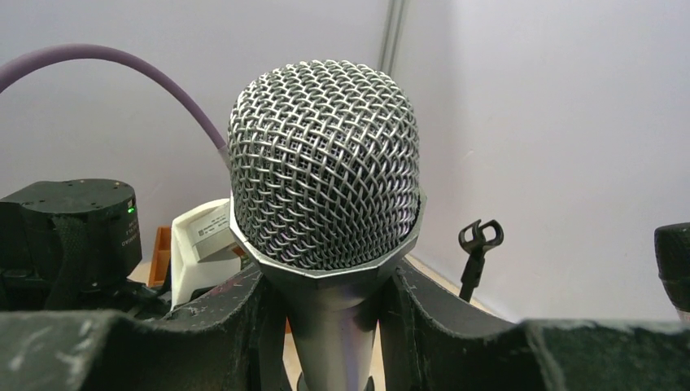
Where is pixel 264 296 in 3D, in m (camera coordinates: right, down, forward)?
(-0.021, 0.026, 0.092)

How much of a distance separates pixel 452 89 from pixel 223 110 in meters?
0.445

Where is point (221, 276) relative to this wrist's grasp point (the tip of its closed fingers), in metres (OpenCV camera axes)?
(-0.067, 0.025, 0.053)

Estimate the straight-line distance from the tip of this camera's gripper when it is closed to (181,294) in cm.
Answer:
9.5

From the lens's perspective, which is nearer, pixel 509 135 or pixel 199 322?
pixel 199 322

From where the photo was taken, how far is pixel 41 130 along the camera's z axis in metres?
0.496

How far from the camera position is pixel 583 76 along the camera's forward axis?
524 millimetres

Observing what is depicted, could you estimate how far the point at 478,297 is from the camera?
0.653m

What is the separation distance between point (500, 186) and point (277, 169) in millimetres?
644

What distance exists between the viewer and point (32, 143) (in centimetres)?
49.6

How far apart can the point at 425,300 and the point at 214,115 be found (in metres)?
0.630

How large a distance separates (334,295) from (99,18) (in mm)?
593

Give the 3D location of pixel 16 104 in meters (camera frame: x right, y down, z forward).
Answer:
(-0.445, -0.126, 0.471)

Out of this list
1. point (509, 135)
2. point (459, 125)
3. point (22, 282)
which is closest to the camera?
point (22, 282)

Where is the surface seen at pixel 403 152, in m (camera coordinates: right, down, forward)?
(0.013, -0.010, 0.077)

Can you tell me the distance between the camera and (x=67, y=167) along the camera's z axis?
1.747 feet

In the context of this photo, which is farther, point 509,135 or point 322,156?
point 509,135

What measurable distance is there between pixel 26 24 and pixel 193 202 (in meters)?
0.345

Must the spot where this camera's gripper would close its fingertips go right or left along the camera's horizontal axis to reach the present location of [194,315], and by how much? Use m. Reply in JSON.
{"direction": "left", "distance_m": 0.028}

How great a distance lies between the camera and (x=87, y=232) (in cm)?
19.7

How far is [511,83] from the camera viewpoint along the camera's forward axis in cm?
60.9

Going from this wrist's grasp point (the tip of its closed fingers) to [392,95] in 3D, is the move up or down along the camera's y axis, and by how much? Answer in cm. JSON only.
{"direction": "up", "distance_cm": 4.4}

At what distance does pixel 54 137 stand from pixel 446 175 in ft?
2.220

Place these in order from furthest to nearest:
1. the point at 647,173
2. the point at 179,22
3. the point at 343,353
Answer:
1. the point at 179,22
2. the point at 647,173
3. the point at 343,353

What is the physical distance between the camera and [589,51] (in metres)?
0.515

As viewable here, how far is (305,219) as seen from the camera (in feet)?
0.246

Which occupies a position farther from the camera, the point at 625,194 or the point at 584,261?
the point at 584,261
